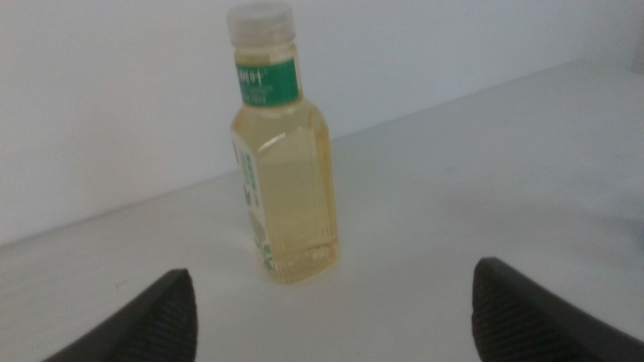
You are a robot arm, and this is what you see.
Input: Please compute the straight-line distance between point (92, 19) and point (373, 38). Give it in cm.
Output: 30cm
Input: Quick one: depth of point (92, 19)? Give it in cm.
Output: 40cm
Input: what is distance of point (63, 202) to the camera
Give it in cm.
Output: 46cm
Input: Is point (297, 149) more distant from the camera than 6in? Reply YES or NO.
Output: YES
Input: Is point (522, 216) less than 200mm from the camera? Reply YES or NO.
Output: NO
